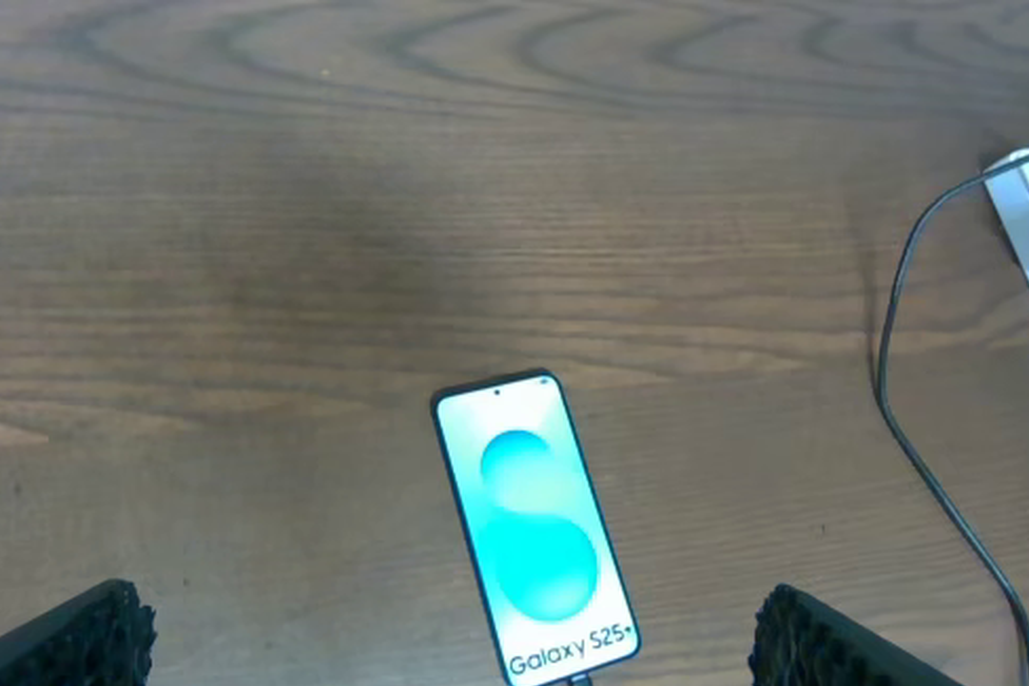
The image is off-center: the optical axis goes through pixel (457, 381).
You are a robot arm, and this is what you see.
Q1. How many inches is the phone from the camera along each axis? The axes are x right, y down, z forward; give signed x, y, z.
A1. (1.6, 3.1, 14.4)

